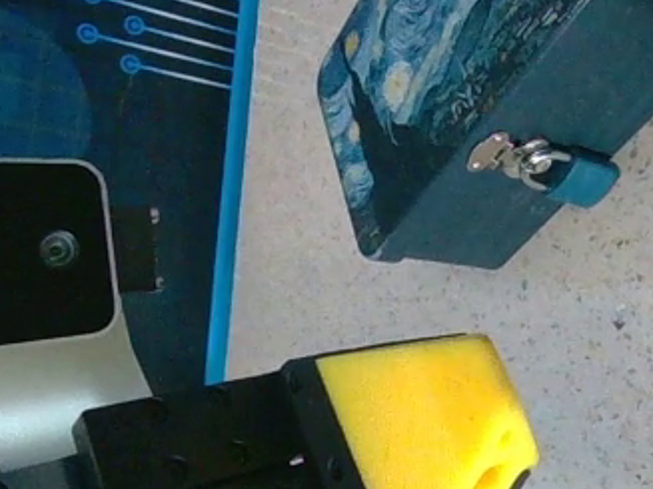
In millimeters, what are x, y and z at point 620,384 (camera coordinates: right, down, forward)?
(123, 59, 312)

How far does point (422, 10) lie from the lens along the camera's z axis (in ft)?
1.132

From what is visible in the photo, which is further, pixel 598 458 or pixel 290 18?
pixel 290 18

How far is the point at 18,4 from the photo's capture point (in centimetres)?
73.8

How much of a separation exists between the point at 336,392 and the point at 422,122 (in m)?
0.179

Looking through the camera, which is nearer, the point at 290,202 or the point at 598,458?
the point at 598,458

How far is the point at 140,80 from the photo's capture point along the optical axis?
0.780 metres

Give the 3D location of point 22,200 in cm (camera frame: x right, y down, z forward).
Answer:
(-6.8, -1.0, 19.0)

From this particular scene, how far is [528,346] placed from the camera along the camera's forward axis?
0.366 m

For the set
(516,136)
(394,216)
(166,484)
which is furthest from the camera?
(394,216)

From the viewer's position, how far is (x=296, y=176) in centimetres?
63.1

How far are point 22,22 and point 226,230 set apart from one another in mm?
249

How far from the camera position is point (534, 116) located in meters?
0.300

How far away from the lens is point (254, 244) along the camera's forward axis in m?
0.691

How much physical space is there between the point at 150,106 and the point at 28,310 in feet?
2.037

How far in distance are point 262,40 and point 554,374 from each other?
48.1cm

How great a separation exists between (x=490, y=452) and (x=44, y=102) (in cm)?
67.4

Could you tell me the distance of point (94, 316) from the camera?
0.196 meters

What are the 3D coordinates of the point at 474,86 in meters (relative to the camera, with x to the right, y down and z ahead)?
(0.058, -0.062, 0.305)

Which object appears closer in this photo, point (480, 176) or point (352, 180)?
point (480, 176)

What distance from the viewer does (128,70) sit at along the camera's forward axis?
0.776 meters

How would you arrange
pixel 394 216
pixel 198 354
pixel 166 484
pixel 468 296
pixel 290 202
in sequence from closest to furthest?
pixel 166 484
pixel 394 216
pixel 468 296
pixel 290 202
pixel 198 354

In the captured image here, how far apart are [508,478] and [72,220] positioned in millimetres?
117
